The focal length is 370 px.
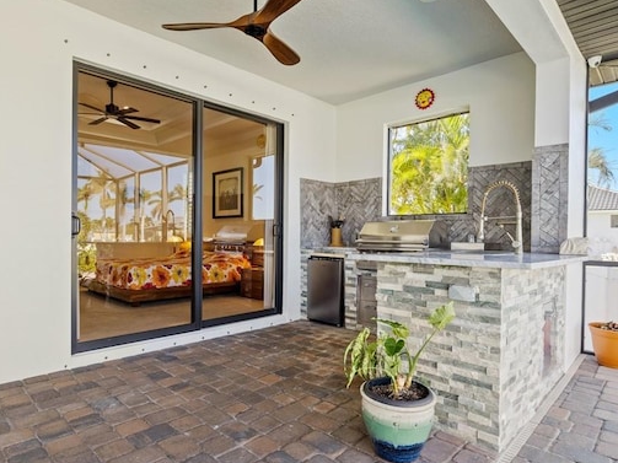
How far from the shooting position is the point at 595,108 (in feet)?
12.0

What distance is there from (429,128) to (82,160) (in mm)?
3710

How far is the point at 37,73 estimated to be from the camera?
2629 mm

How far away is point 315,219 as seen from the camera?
16.2 feet

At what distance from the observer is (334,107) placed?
207 inches

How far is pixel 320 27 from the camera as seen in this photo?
3.22 meters

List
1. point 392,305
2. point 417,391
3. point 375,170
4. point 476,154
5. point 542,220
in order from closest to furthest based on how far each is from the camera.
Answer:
1. point 417,391
2. point 392,305
3. point 542,220
4. point 476,154
5. point 375,170

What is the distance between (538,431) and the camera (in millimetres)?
2115

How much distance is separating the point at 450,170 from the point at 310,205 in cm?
170

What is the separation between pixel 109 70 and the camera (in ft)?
10.0

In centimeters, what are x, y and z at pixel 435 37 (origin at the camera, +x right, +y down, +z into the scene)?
(112, -173, 342)

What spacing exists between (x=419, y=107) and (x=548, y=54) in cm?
146

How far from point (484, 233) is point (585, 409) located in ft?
6.06

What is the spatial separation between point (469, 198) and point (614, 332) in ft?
5.40

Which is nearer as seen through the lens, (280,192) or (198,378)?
(198,378)

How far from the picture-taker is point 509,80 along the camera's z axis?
3.82 meters

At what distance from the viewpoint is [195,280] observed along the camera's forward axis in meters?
3.68

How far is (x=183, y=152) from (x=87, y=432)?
325cm

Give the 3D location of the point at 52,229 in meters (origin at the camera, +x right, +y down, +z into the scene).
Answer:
(-1.96, -0.02, 2.70)

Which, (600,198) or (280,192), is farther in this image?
(280,192)

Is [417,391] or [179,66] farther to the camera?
[179,66]

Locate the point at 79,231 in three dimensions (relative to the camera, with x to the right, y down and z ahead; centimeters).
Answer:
(-186, 0, 289)

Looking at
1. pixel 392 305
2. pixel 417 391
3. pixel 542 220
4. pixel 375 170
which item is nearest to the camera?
pixel 417 391
